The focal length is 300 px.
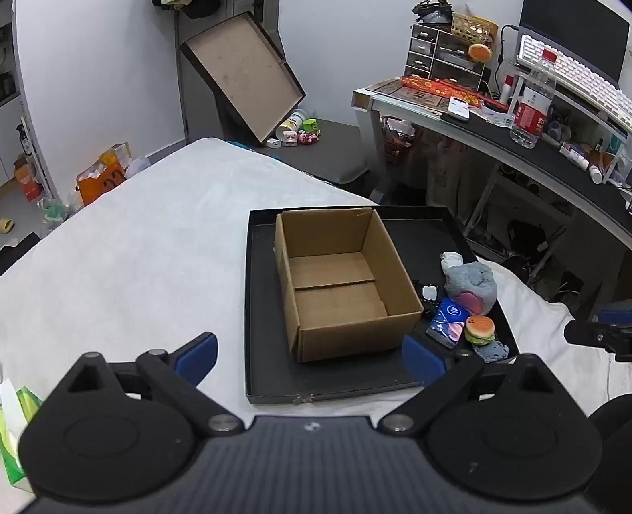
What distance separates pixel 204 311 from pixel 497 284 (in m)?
0.511

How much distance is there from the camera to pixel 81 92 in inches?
37.17

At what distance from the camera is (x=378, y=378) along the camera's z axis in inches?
14.40

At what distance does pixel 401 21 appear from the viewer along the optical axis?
714 millimetres

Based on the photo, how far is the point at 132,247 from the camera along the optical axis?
0.497 meters

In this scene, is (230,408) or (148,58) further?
(148,58)

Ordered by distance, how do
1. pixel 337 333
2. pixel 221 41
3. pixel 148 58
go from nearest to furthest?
1. pixel 337 333
2. pixel 221 41
3. pixel 148 58

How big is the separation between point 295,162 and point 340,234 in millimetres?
402

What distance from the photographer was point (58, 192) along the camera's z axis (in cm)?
107.3

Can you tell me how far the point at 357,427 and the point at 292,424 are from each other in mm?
15

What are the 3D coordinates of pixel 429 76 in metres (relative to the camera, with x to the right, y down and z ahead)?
(0.312, -0.496, 0.667)

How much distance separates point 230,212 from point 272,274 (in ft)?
0.620

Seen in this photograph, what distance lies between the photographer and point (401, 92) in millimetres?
567

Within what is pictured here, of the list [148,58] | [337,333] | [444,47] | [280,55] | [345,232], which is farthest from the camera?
[148,58]

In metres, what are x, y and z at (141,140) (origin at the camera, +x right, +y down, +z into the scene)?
(-0.976, -0.663, 1.381)

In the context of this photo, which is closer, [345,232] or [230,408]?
[230,408]

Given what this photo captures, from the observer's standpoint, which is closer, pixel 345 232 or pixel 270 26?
pixel 345 232

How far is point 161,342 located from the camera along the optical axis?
0.373 metres

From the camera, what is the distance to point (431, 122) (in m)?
0.489

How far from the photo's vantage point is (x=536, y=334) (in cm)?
42.0

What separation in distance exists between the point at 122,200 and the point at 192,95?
1163 mm

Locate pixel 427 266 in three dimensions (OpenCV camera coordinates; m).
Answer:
(0.200, 0.016, 0.513)

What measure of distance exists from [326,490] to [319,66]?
1.198m
